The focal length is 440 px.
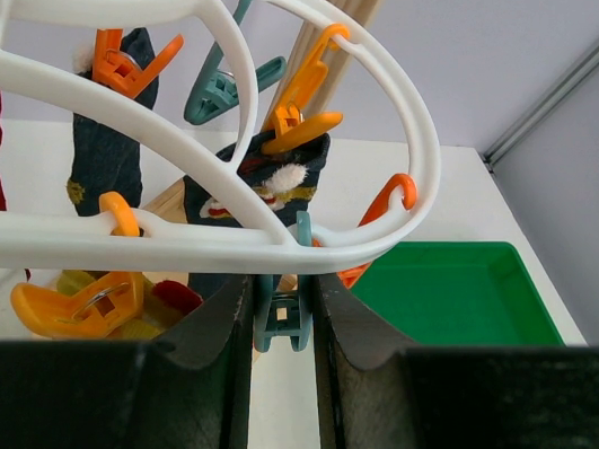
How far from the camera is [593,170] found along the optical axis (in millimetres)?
844

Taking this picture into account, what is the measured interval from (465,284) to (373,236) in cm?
70.9

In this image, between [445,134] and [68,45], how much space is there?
72.3 centimetres

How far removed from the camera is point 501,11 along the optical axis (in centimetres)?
69.3

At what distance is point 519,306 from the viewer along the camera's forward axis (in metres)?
0.751

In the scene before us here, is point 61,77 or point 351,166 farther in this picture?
point 351,166

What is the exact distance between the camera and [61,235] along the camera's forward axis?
8.7 cm

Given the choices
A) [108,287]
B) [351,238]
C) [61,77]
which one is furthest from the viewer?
[108,287]

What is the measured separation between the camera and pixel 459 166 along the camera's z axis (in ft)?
3.191

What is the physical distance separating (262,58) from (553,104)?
2.051 ft

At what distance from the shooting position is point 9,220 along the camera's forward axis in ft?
0.277

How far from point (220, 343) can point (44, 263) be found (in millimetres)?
41

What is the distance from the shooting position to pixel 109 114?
10.4cm

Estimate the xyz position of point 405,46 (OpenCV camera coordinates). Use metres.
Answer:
(0.171, -0.287, 0.706)

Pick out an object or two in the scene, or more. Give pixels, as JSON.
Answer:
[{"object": "orange clip peg", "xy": [298, 107]}, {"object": "teal clip peg", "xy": [284, 323]}]

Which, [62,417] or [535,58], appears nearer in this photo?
[62,417]

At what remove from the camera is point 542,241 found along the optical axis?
3.101 ft

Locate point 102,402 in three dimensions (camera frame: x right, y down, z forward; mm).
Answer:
(-14, 13, 32)
